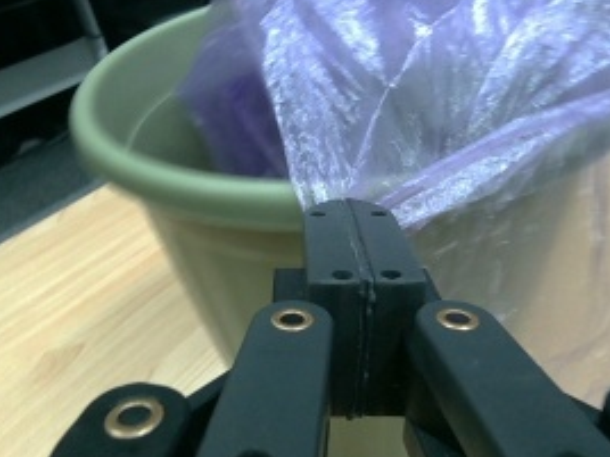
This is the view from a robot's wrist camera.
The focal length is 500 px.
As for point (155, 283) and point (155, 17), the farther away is point (155, 17).
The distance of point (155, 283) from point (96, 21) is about 195 cm.
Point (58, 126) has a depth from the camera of 219 cm.
